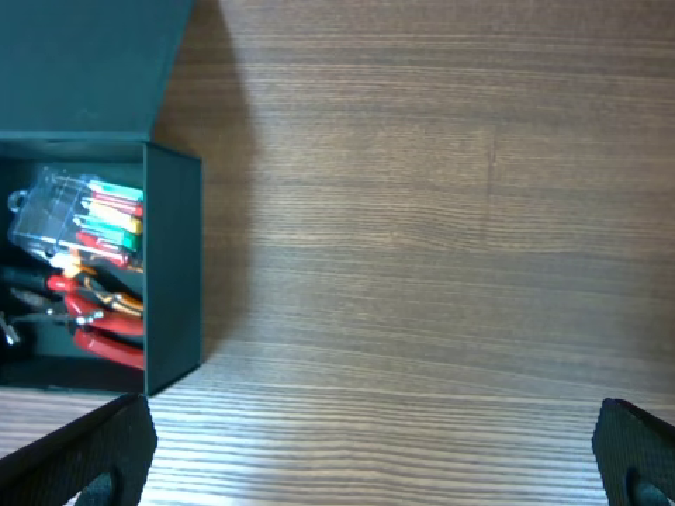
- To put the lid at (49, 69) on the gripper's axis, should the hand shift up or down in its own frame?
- up
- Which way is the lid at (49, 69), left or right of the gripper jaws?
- left
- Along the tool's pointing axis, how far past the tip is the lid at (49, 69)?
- 11.4 inches
